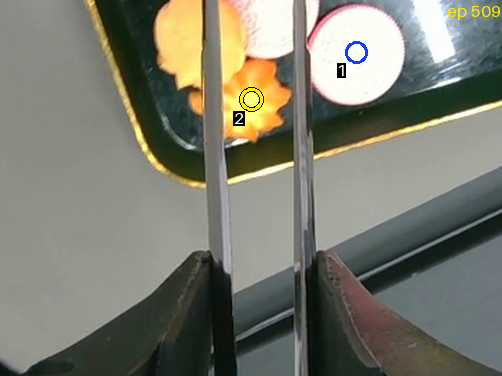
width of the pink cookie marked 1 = 4.4cm
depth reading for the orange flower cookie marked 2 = 24.5cm
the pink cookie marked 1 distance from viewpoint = 24.7cm
